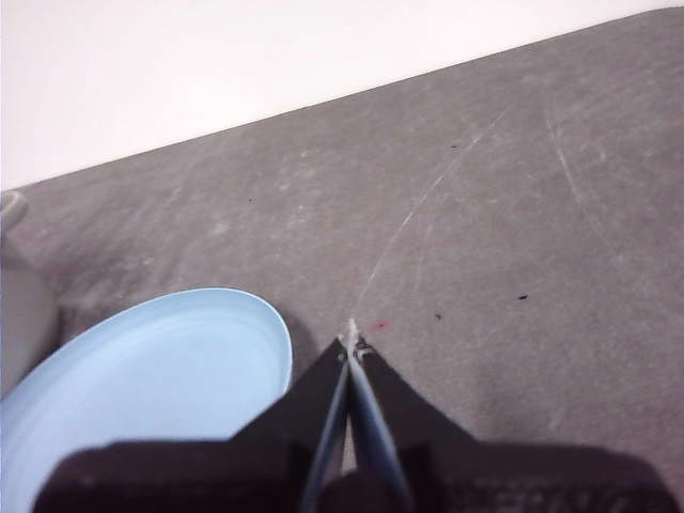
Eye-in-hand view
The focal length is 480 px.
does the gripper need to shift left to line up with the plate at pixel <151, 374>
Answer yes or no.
yes
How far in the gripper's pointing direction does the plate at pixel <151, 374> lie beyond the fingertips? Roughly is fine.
16 cm
